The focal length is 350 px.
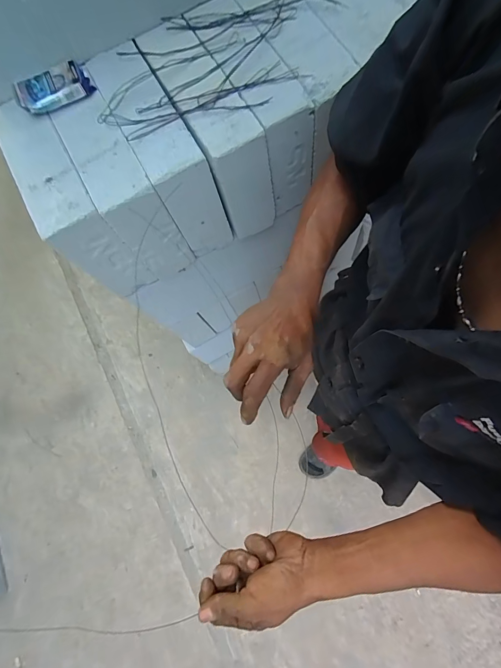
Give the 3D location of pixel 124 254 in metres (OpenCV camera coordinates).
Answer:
(-0.183, -0.116, 0.541)

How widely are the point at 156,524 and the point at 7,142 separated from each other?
125.4 cm

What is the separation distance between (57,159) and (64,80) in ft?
0.384

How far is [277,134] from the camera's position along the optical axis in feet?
1.534

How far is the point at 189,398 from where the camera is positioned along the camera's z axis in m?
1.389

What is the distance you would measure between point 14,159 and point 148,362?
106.6cm

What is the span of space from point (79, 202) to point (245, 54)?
0.951 ft

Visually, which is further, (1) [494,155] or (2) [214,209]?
(2) [214,209]

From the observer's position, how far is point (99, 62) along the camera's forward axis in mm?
511

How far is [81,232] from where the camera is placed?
18.51 inches

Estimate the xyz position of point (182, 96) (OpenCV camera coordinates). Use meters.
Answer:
(-0.085, -0.310, 0.479)

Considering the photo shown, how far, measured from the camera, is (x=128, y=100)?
0.477 metres

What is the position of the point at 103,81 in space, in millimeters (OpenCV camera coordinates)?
(-192, -334, 494)

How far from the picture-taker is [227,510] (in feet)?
4.147

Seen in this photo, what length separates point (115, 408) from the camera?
4.784ft

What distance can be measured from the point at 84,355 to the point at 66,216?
1.205 meters

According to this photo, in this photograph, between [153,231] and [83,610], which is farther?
[83,610]

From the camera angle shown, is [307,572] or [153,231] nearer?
[307,572]

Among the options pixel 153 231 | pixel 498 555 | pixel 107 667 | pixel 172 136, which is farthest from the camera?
pixel 107 667

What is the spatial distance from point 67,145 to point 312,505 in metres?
1.251

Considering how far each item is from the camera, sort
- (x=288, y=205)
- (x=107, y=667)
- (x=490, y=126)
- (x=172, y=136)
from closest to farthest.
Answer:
(x=490, y=126) < (x=172, y=136) < (x=288, y=205) < (x=107, y=667)

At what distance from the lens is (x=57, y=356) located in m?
1.545

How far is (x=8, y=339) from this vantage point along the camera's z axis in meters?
1.647
